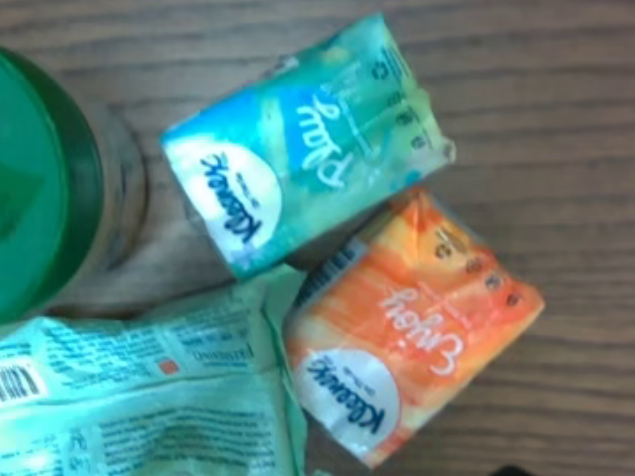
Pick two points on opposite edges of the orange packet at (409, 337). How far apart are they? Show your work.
Physical size ~ 5.4 cm
Endpoints: (333, 256), (459, 390)
Size in pixels = sqrt((459 - 333)**2 + (390 - 256)**2) = 184 px
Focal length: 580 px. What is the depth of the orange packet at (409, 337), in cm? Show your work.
Distance = focal length * physical size / size in pixels = 580 * 5.4 / 184 = 17.0 cm
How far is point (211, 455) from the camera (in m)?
0.176
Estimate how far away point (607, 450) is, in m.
0.202
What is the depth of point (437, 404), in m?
0.171
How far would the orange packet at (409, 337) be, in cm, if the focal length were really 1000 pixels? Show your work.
Distance = focal length * physical size / size in pixels = 1000 * 5.4 / 184 = 29.3 cm
